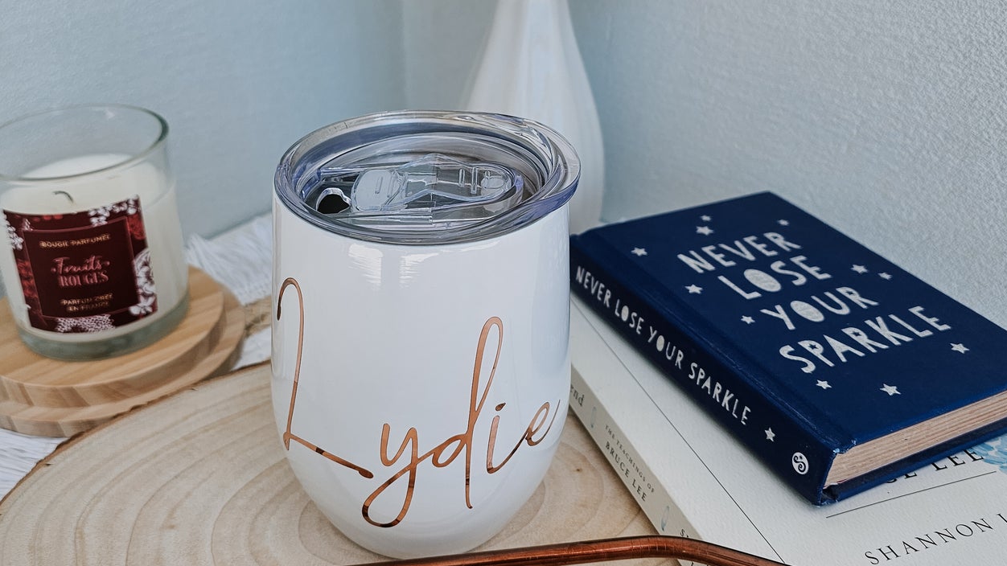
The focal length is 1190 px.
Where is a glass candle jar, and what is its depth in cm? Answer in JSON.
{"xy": [84, 228], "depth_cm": 39.7}
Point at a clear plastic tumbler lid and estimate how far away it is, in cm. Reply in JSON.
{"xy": [428, 178], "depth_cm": 32.8}
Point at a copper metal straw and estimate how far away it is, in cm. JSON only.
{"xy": [508, 560], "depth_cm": 31.1}
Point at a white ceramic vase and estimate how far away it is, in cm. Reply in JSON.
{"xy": [542, 83], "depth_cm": 45.8}
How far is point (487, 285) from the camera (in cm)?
28.5
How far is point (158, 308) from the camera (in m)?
0.431
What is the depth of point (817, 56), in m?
0.430
